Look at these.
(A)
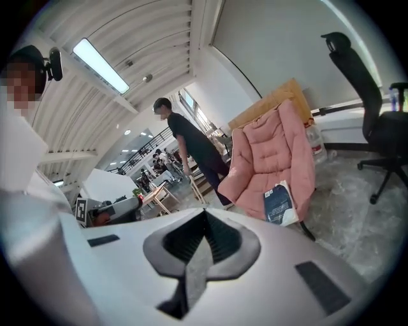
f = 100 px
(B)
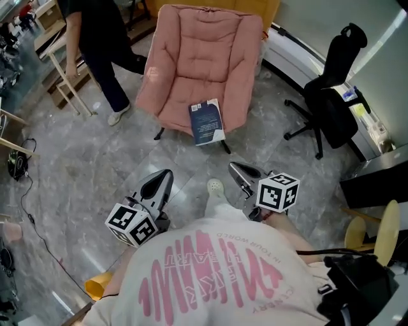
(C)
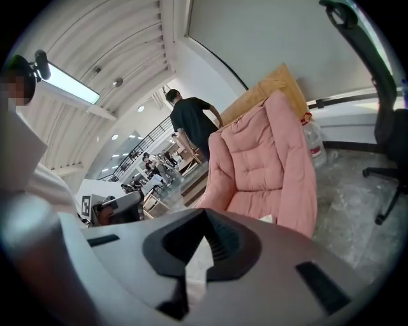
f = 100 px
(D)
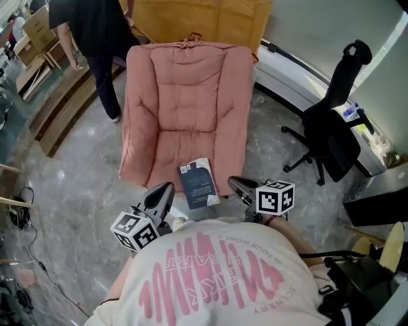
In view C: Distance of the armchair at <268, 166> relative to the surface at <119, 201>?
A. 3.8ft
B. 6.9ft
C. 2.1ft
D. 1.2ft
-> C
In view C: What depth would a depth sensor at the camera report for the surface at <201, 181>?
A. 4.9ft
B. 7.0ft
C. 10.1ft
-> B
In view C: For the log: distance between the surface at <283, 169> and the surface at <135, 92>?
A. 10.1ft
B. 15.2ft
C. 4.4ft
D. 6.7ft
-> A
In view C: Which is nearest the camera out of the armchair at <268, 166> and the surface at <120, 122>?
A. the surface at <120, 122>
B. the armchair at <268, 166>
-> B
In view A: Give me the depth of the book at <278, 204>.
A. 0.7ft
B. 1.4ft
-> B
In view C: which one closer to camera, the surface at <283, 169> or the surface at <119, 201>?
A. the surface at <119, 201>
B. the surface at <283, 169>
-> A
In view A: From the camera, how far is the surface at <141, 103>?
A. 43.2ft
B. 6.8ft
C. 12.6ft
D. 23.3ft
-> B
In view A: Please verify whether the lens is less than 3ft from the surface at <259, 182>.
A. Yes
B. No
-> A
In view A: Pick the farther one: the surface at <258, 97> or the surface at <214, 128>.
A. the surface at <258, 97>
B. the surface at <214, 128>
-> B
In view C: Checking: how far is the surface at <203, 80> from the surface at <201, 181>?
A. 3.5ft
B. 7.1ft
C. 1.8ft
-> B
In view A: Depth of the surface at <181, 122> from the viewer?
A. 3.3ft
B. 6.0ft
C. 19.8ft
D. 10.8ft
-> A
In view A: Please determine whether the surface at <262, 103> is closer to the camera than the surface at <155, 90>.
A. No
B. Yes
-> B
